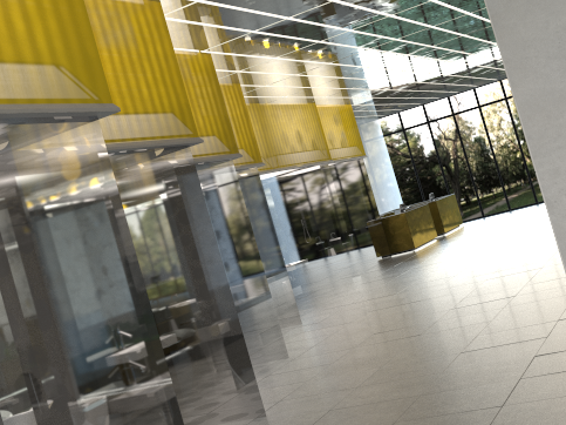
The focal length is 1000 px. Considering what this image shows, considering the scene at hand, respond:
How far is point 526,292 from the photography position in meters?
19.5

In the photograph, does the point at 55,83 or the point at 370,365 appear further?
the point at 370,365

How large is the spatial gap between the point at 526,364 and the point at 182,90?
5675 millimetres

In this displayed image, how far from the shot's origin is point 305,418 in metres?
13.0

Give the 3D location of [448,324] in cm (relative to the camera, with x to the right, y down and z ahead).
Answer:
(279, 194, 1801)

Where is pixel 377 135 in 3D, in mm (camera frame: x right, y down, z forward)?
(4384, -3663, 49012)

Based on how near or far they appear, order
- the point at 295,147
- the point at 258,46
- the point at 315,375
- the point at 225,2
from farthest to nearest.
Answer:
1. the point at 295,147
2. the point at 258,46
3. the point at 315,375
4. the point at 225,2

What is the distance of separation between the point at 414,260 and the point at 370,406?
72.0ft

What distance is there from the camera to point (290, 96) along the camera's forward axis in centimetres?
3010

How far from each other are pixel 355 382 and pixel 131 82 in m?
5.47

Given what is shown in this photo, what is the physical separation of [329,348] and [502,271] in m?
6.74

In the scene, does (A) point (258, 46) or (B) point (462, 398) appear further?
(A) point (258, 46)

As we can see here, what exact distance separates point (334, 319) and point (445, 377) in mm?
9767

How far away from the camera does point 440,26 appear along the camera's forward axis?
24.6 metres

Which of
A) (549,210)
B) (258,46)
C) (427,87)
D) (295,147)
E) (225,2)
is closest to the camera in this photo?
(549,210)

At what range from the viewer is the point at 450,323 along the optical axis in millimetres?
18082

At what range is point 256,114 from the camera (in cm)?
2879

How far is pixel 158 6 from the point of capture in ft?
45.3

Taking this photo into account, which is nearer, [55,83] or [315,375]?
[55,83]

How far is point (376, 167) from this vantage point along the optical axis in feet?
156

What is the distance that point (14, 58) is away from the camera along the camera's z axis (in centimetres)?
756

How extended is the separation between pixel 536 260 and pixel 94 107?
707 inches

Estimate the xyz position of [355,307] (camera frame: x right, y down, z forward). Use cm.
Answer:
(168, 228, 2471)
